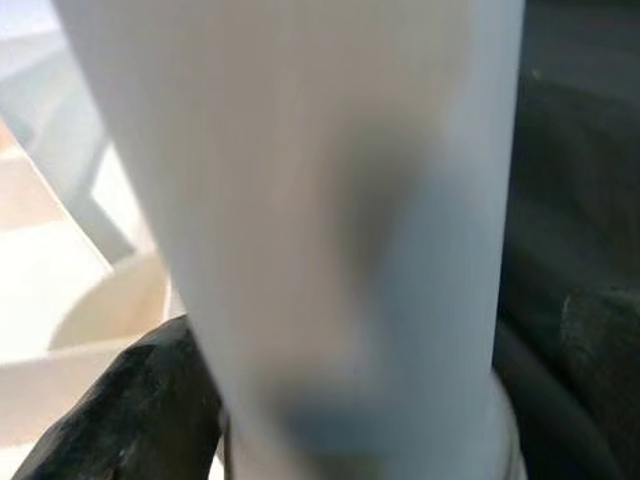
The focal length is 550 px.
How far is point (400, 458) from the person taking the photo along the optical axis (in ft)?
0.226

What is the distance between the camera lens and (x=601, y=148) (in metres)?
0.252

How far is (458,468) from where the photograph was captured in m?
0.076

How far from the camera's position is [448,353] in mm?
65

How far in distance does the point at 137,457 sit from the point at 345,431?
24mm

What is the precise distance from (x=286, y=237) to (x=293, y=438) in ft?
0.099

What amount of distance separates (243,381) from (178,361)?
0.010m

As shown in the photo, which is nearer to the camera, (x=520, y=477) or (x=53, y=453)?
(x=53, y=453)

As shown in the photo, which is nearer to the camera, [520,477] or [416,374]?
[416,374]

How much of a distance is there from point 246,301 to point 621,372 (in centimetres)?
5.6

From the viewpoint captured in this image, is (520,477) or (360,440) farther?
(520,477)

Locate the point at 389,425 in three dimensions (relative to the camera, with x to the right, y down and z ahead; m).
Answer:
(0.008, 0.022, 0.065)

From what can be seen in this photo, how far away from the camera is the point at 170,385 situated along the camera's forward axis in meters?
0.072

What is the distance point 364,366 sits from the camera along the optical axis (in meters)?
0.060

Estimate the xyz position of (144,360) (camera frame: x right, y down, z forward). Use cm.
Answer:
(-2.3, 1.6, 7.4)

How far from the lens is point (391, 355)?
0.060m

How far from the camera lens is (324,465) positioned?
0.070 meters

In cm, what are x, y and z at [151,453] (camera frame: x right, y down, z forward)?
(-2.0, 2.6, 6.7)

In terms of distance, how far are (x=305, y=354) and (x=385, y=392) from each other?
0.41 inches

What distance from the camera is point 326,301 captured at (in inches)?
2.23

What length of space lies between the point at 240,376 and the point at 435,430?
0.086 feet
